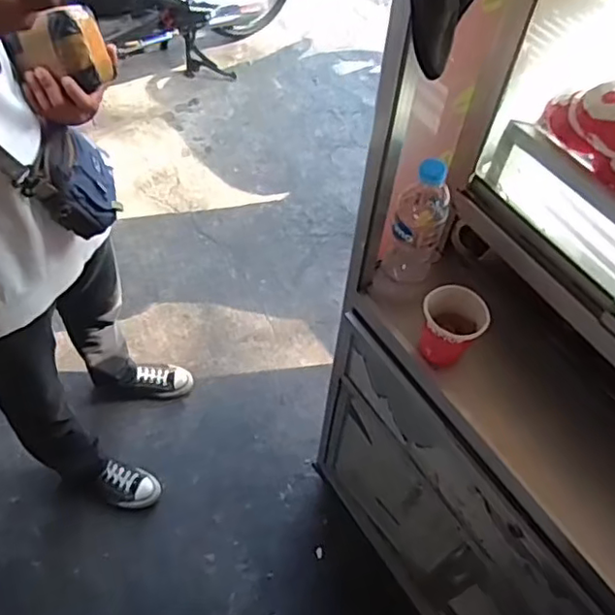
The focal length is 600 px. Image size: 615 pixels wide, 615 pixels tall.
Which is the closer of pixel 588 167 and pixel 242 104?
pixel 588 167

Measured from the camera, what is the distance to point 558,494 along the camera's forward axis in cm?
70.1

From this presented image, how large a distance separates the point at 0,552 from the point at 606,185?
1465 millimetres

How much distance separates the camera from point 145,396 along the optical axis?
163.0 centimetres

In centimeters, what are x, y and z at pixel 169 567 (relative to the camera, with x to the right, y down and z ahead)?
(-33.2, 62.5, 143.5)

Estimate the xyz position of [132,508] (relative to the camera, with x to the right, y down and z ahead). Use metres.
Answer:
(-0.435, 0.500, 1.485)

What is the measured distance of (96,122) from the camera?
2.20 meters

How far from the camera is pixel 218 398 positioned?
1.68m

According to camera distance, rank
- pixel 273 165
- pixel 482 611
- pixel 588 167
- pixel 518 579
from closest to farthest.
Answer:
pixel 588 167
pixel 518 579
pixel 482 611
pixel 273 165

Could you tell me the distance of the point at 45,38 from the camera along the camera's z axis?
78.2 cm

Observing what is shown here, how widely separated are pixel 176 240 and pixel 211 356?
41.2cm

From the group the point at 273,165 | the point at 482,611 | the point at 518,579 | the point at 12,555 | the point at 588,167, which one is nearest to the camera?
the point at 588,167

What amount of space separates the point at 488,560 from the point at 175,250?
4.421 ft

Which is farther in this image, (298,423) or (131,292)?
(131,292)

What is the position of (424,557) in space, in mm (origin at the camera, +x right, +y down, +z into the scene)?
(237, 507, 1213)

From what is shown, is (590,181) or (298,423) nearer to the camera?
(590,181)

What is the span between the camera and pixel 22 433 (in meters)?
1.26

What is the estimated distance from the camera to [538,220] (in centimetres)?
80.7

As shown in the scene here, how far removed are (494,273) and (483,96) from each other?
25.5cm

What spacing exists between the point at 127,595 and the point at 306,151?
1.54m

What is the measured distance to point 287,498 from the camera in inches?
60.62

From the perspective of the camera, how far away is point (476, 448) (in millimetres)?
759

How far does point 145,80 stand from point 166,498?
5.270 feet
